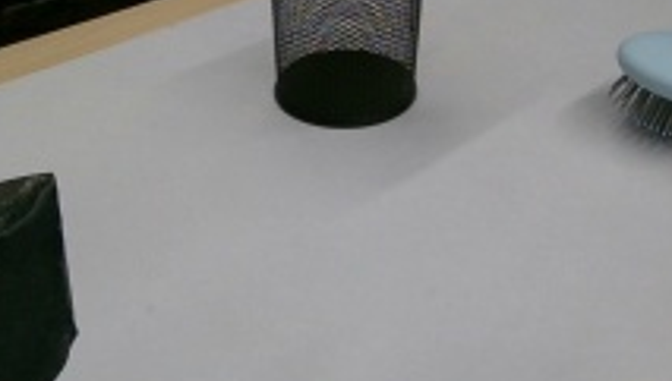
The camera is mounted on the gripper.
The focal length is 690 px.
**Of the cup at (342, 11) and the surface at (348, 366), which lies nearer to the camera? Tell me briefly.**
Going with the surface at (348, 366).

**What distance is the surface at (33, 369) from the camera at? A rough figure will do. Answer in a sentence.**
I'd estimate 3 inches.

**Let me check the distance from the cup at (342, 11) to the surface at (162, 99). A rough figure will do. Tell me briefly.**
About 5 inches.

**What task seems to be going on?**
It may be a tabletop pick-and-place task, though nothing is being held in view.

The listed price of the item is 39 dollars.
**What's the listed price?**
39 dollars

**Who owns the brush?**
The photo can't tell me who owns it.

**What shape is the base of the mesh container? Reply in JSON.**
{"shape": "round"}

**What distance is there between the surface at (348, 366) and the surface at (566, 275)? A rough figure will do. Answer in a sentence.**
That's roughly 4 inches.

